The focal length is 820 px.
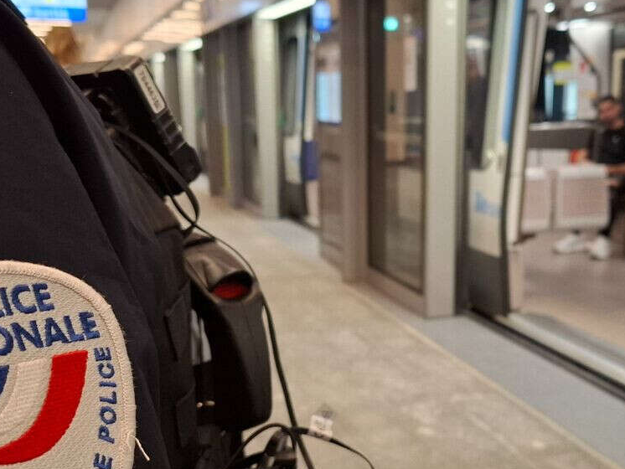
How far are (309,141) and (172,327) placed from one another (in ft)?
26.7

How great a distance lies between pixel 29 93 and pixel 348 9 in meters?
5.34

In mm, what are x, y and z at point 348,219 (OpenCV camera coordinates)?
(263, -108, 5843)

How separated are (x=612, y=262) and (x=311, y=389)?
3.77m

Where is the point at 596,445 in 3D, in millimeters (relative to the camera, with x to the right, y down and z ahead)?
(1096, 816, 3044)

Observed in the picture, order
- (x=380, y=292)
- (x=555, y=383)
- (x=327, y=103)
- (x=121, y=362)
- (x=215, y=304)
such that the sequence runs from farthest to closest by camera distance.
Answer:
(x=327, y=103)
(x=380, y=292)
(x=555, y=383)
(x=215, y=304)
(x=121, y=362)

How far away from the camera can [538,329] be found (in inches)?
179

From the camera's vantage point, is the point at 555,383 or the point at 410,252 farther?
the point at 410,252

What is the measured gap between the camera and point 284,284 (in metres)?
6.06

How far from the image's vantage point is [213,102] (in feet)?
35.2

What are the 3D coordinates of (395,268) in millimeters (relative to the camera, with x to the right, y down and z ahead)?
(561, 231, 5530)

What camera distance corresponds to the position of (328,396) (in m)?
3.67

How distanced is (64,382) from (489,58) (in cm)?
447

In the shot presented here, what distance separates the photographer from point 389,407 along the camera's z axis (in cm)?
351

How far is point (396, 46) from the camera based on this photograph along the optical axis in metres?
5.21

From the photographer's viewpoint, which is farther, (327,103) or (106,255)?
(327,103)

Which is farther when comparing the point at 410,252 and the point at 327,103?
the point at 327,103

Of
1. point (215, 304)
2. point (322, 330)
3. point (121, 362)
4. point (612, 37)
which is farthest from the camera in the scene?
point (612, 37)

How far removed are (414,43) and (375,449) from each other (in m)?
2.73

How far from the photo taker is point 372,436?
3.21 meters

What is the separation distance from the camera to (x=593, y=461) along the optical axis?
2906 millimetres

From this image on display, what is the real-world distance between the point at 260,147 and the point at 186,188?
812 cm

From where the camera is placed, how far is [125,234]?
55 centimetres
